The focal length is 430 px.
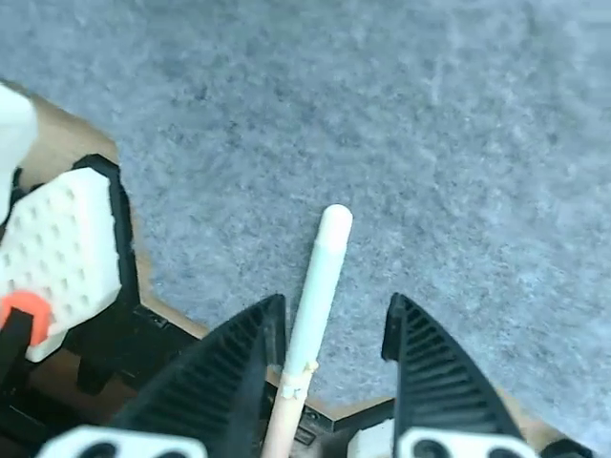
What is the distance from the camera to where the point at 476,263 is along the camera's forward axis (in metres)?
0.162

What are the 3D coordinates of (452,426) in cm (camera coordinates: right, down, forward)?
(2.5, 3.6, 8.0)

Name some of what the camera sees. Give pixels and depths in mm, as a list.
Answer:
- white pen (319, 277): 162 mm

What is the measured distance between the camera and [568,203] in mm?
153

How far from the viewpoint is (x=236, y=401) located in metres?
0.088

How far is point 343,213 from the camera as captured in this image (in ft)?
0.522

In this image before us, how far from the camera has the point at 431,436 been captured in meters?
0.074

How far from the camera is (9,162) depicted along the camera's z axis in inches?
5.82

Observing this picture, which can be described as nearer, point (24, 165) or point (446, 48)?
point (446, 48)

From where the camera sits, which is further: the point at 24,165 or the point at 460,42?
the point at 24,165

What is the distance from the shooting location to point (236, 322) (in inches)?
4.48

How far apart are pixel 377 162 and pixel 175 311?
0.106 m

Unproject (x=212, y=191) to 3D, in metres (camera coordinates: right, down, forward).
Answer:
(-0.041, -0.015, 0.168)

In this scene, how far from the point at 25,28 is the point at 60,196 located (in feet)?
0.212

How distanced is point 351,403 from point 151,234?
110 mm

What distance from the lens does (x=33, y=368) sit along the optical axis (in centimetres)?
20.1

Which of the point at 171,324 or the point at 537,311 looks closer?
the point at 537,311

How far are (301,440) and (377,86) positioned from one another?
0.152 m
